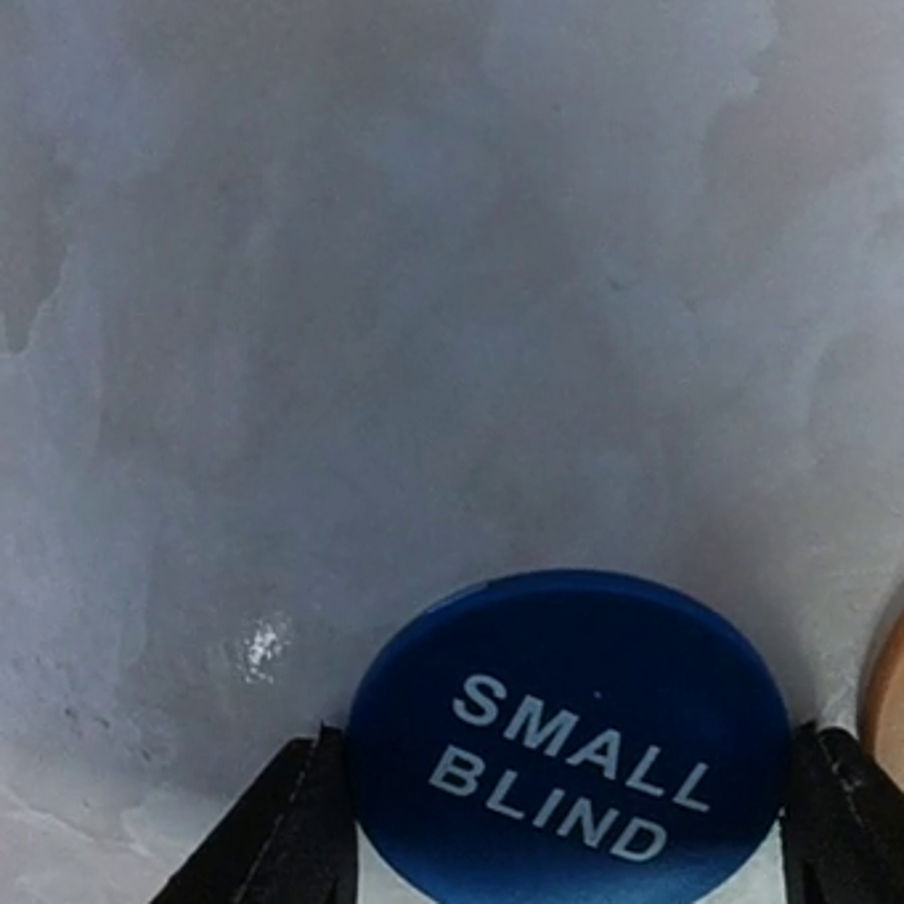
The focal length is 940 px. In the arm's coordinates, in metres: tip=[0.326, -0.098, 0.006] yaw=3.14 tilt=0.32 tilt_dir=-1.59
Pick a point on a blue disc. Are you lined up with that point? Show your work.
Blue disc: pixel (565, 740)
Going straight down, the gripper lands at: (565, 780)
Gap right in the picture ≈ 0.001 m
Gap up in the picture ≈ 0.007 m
Picture right, in the arm's axes = (cos(yaw), sin(yaw)) = (cos(3.14), sin(3.14)) = (-1.000, 0.002)
Picture up, in the arm's axes = (-sin(yaw), cos(yaw)) = (-0.002, -1.000)
Move = gap right * picture right + gap up * picture up = 0.001 * (-1.000, 0.002) + 0.007 * (-0.002, -1.000) = (-0.001, -0.007) m
New position = tip + move = (0.326, -0.098) + (-0.001, -0.007) = (0.325, -0.105) m
Length of the move = sqrt((-0.001)^2 + (-0.007)^2) = 0.007 m
Lined up (within 0.02 m)? 0.007 < 0.02, so yes
